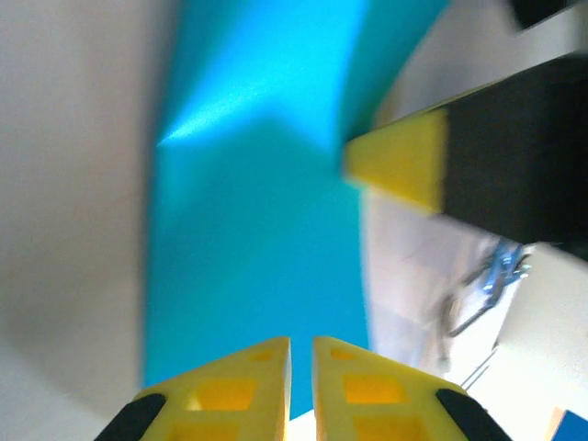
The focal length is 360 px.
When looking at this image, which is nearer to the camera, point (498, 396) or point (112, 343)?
point (112, 343)

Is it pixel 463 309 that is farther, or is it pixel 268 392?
pixel 463 309

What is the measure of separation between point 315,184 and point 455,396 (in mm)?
90

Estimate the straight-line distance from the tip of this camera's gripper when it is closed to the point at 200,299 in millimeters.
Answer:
40

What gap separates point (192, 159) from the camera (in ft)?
0.318

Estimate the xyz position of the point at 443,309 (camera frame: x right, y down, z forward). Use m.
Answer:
(0.131, 0.079, 0.318)

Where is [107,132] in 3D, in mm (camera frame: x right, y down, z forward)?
(-42, -20, 80)

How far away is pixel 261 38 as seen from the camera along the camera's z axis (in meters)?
0.099

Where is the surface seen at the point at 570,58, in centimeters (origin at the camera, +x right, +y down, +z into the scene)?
(8.5, -5.0, 11.0)

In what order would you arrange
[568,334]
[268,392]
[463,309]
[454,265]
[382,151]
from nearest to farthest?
[268,392] → [382,151] → [454,265] → [463,309] → [568,334]

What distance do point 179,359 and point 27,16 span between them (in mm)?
99

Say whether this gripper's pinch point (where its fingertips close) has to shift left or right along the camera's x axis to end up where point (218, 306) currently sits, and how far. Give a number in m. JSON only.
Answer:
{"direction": "left", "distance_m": 0.027}

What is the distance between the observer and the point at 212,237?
11.1cm

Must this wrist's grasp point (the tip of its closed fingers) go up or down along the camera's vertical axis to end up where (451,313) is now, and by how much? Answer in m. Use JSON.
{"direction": "down", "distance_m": 0.048}

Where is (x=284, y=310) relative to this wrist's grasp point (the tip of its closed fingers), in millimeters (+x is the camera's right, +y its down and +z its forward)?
(-6, 3, 56)

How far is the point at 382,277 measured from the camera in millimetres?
208

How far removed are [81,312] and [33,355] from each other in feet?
0.043

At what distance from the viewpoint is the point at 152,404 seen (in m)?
0.060

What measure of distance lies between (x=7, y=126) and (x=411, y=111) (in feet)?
0.503

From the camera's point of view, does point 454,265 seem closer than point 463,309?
Yes

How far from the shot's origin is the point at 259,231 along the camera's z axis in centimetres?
12.4

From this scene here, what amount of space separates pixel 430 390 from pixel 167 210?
7.5 centimetres

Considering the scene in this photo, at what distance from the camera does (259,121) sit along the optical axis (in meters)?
0.109

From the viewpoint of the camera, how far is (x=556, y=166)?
11.6cm

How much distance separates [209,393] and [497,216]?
102 mm

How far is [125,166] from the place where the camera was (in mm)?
85

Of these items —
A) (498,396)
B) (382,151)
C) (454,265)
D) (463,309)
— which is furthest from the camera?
(498,396)
